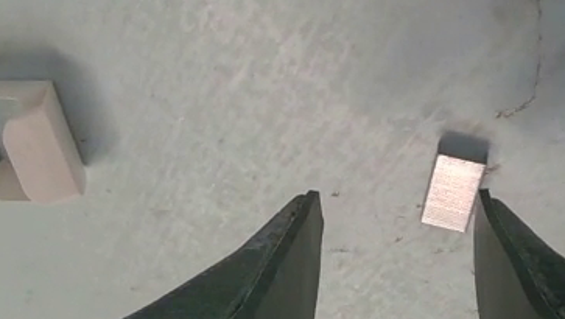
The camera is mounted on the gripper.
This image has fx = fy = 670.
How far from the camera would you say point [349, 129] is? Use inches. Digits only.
6.7
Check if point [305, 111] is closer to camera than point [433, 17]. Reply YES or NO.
NO
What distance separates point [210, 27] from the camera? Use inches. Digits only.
6.6
